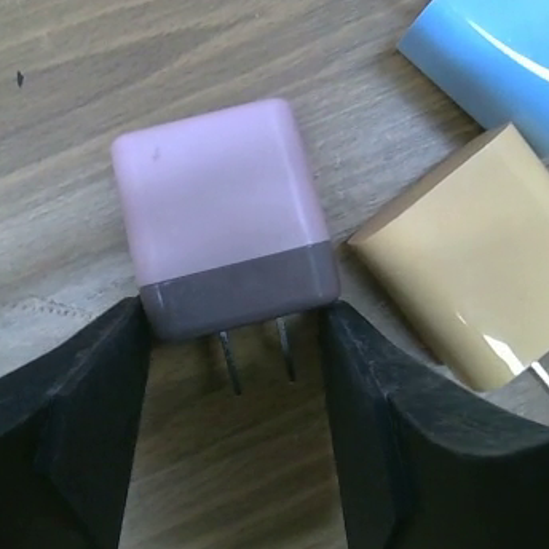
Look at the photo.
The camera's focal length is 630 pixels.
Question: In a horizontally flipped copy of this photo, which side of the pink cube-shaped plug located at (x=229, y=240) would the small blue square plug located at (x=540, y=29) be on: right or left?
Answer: Left

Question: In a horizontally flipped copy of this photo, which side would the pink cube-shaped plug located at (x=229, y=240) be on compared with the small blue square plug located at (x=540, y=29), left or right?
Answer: Right

